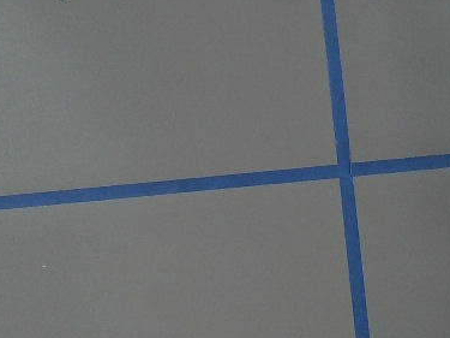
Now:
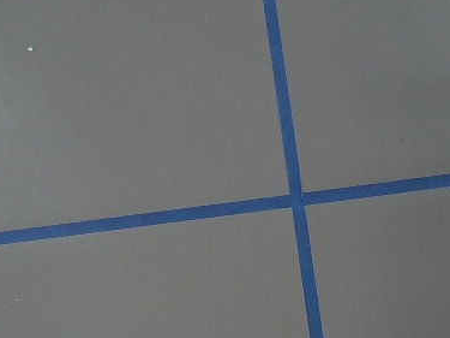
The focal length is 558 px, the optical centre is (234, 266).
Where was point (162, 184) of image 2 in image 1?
[201, 149]
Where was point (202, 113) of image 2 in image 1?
[246, 74]
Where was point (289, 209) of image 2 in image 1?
[336, 180]
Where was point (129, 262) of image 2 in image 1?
[163, 231]
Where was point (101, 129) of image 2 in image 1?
[137, 87]
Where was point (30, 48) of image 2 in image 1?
out of view
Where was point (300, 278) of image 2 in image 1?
[345, 254]
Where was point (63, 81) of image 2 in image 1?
[97, 34]
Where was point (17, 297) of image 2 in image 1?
[44, 263]
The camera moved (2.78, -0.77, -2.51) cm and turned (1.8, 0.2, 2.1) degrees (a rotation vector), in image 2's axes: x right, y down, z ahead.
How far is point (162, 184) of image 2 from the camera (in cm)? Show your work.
Same point in image 1: (201, 149)
Lens distortion: small
Corrected for the turn = (201, 149) rotated by (-1.8, -0.2, -2.1) degrees = (195, 168)
Disparity in x = 195 - 162 = 33 px
Pixels from centre = 195 - 234 = -39 px
Depth = (focal length * move right - pixels from centre * move ahead) / disparity = (558 * 2.78 - (-39) * (-2.51)) / 33 = (1551.24 - 97.89) / 33 = 1453.35 / 33 = 44.0 cm
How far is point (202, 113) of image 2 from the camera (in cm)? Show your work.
Same point in image 1: (246, 74)
Lens distortion: small
Corrected for the turn = (246, 74) rotated by (-1.8, -0.2, -2.1) degrees = (237, 93)
Disparity in x = 237 - 202 = 35 px
Pixels from centre = 237 - 234 = 3 px
Depth = (focal length * move right - pixels from centre * move ahead) / disparity = (558 * 2.78 - 3 * (-2.51)) / 35 = (1551.24 - (-7.53)) / 35 = 1558.77 / 35 = 44.5 cm
